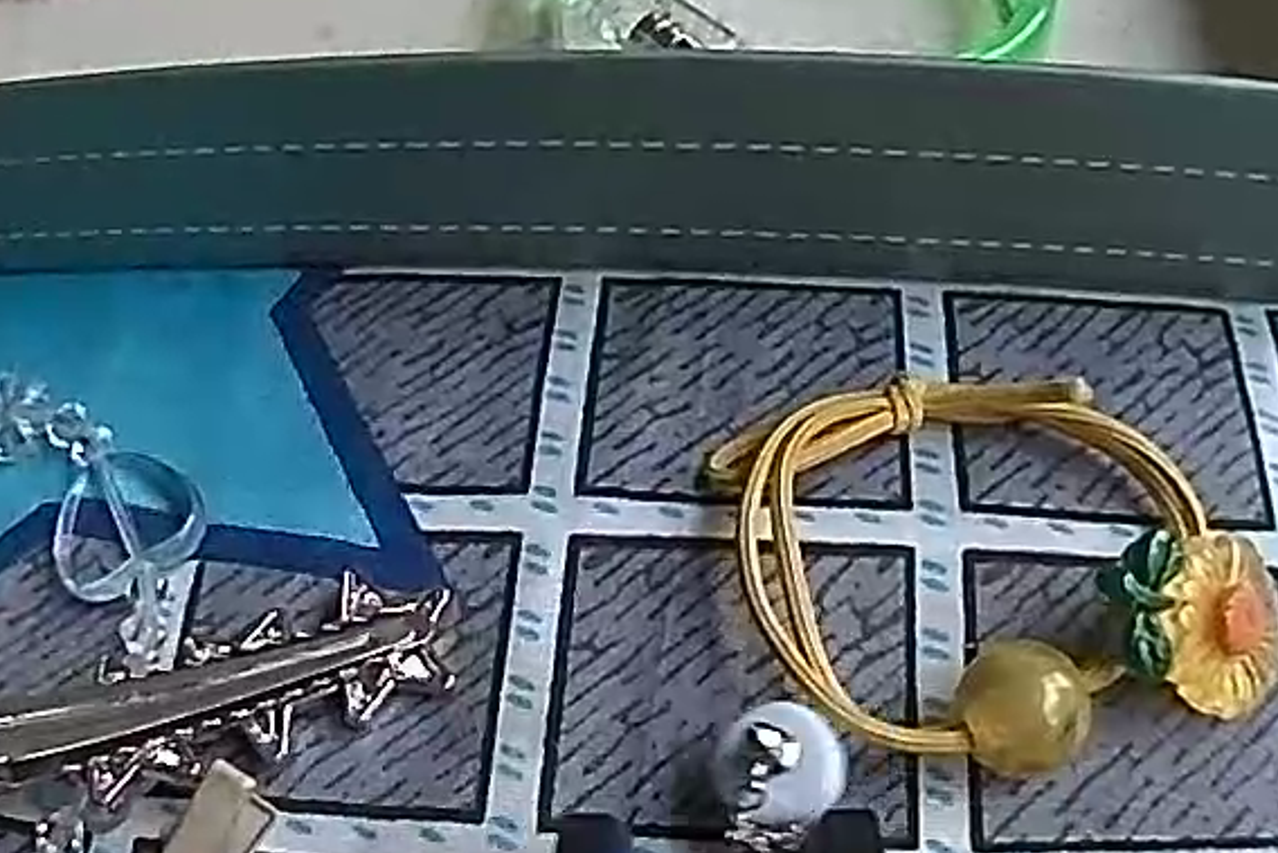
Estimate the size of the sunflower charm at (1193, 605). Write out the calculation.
True span ≈ 2.1 cm
Endpoints: (1169, 528), (1229, 720)
Span in the image = √((1229 − 1169)² + (720 − 528)²) = 201 px
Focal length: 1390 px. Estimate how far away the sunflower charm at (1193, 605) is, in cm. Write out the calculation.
Depth = focal length × true span ÷ span in the image = 1390 × 2.1 ÷ 201 = 14.5 cm
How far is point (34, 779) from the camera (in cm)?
12.5
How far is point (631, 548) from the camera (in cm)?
15.2
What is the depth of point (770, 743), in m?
0.133
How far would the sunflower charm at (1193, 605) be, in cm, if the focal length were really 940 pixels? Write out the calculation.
Depth = focal length × true span ÷ span in the image = 940 × 2.1 ÷ 201 = 9.8 cm
